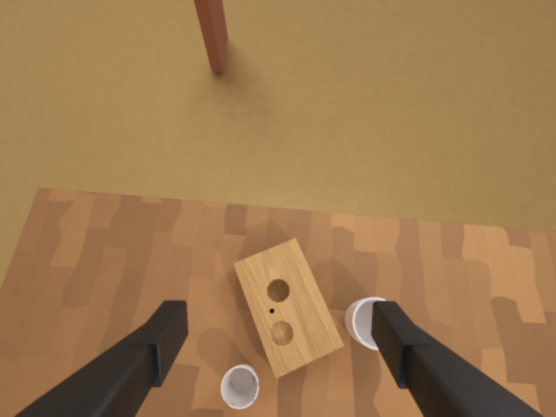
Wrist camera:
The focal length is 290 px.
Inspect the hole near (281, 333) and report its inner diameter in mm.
about 32 mm
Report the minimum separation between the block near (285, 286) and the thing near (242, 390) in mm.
about 22 mm
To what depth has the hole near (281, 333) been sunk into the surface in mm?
about 9 mm
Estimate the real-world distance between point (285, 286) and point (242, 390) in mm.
about 155 mm
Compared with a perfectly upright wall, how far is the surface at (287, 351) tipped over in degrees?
about 90 deg
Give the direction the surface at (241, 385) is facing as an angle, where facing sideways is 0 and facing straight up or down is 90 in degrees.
about 90 deg
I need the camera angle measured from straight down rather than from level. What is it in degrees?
about 19 deg
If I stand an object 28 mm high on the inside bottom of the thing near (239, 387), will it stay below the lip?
yes
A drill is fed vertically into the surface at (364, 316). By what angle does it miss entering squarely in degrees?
about 0 deg
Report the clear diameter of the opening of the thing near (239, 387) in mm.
about 45 mm
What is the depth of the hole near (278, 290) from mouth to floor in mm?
about 24 mm
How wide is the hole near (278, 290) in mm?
about 33 mm
